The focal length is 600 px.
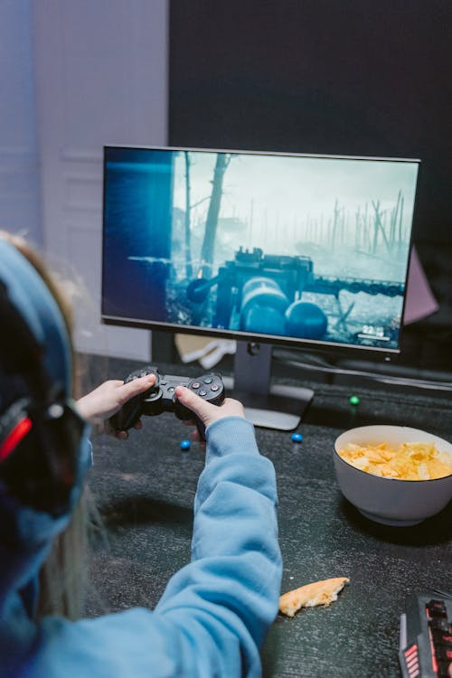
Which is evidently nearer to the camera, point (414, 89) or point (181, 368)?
point (181, 368)

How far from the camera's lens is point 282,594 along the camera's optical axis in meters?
0.68

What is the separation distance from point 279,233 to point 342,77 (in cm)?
124

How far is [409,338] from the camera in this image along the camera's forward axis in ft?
6.58

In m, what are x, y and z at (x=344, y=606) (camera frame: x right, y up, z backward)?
(0.13, -0.30, -0.67)

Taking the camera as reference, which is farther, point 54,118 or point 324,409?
point 54,118

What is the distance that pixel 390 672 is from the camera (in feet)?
1.91

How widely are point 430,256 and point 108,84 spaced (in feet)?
4.62

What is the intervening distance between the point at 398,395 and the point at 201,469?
1.71 ft

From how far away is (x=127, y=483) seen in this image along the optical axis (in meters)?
0.91

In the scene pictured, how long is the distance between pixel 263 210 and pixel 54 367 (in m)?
0.77

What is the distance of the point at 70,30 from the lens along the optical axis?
7.79ft

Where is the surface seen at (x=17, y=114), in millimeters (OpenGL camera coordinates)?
(-862, 929, -2500)

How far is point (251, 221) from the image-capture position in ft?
3.59

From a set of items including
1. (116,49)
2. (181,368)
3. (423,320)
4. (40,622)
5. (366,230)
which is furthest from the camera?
(116,49)

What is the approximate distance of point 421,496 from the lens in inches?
30.0

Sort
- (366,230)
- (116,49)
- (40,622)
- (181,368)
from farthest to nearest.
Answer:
(116,49) → (181,368) → (366,230) → (40,622)

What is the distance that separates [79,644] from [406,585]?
449 millimetres

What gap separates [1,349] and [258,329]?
0.81m

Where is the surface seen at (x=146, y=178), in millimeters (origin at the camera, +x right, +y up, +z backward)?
(-147, 297, -1120)

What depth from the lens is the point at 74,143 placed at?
98.5 inches

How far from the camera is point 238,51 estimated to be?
2.13m

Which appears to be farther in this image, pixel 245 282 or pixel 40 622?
pixel 245 282
